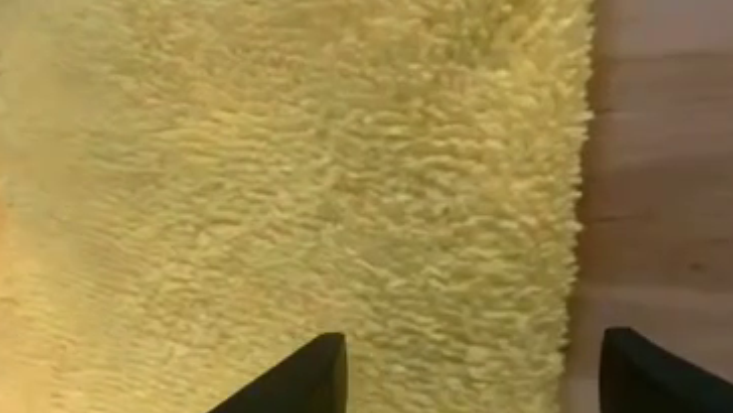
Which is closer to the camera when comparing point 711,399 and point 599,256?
point 711,399

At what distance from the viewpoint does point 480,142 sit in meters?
0.106

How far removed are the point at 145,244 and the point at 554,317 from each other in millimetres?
89

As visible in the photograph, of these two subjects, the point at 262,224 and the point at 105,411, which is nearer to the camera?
the point at 262,224

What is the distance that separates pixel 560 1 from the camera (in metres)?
0.097

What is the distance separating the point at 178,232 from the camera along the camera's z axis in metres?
0.140

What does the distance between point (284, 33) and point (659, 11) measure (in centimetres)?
6.3

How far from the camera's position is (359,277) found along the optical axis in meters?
0.122

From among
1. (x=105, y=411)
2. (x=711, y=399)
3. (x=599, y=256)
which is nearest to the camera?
(x=711, y=399)

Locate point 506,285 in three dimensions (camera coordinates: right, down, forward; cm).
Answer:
(2.4, 1.3, 10.9)

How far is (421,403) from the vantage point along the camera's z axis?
12.1 centimetres

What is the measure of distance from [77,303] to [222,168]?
58 mm

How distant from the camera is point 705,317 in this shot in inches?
3.78

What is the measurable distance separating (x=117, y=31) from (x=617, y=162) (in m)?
0.099

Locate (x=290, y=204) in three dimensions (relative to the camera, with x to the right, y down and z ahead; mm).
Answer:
(-14, 0, 126)

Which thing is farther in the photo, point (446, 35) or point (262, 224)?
point (262, 224)

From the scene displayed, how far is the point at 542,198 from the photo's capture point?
0.339 feet

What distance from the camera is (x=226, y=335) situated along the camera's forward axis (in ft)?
0.460

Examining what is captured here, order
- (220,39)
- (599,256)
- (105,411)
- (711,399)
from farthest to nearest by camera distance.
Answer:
(105,411) → (220,39) → (599,256) → (711,399)

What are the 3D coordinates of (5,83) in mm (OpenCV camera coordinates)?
(-81, -27, 154)

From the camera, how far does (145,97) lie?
0.137m

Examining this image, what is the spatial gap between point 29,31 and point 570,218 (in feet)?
0.396

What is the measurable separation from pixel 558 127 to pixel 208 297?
8.1cm
